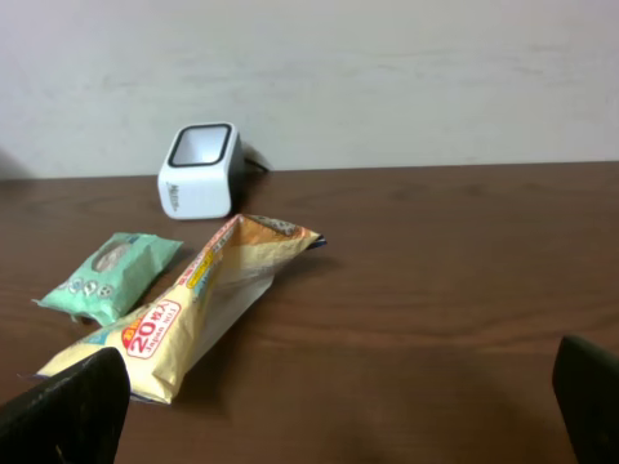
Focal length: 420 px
Operator: What's the z-distance of the yellow snack bag at pixel (169, 333) from the camera? Reply in plain English.
Robot: The distance between the lens and the yellow snack bag at pixel (169, 333) is 248 millimetres.
Operator: How long is the teal packet at pixel (99, 291) from one end to the other? Reply in plain English.
Robot: The longest side of the teal packet at pixel (99, 291) is approximately 102 millimetres.
Operator: Please report the distance between the lens and the teal packet at pixel (99, 291). Reply in plain English.
Robot: Along the camera's viewing axis, the teal packet at pixel (99, 291) is 357 millimetres out.
